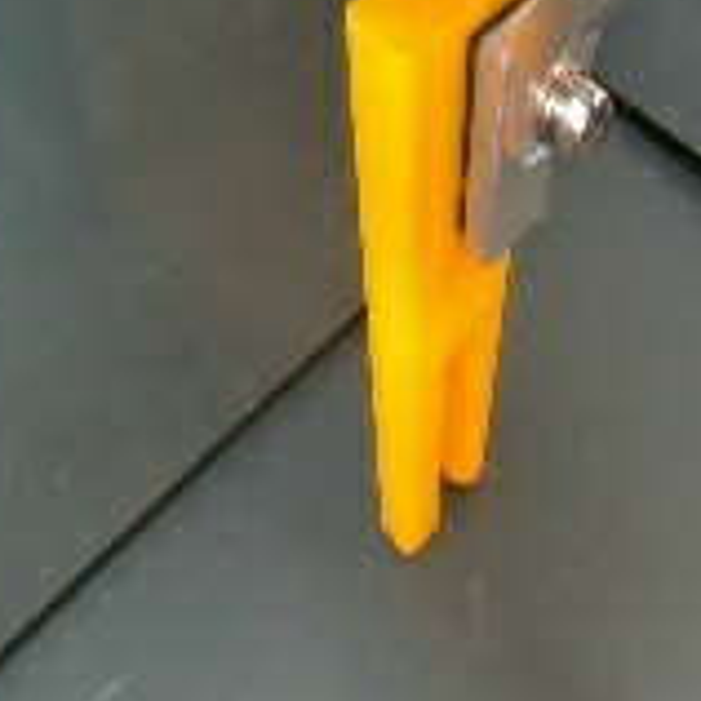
How far does the camera sit from the point at <459, 33>?
12 cm

Which one's further back, the point at <543, 681> or the point at <499, 454>?
the point at <499, 454>

The point at <352, 153> is how far from the point at <445, 366>?
10 cm

camera-to-point at <352, 153> minus camera-to-point at <419, 494>?
6 cm

Check which of the point at <445, 366> and the point at <521, 366> is farther from the camera.
the point at <521, 366>

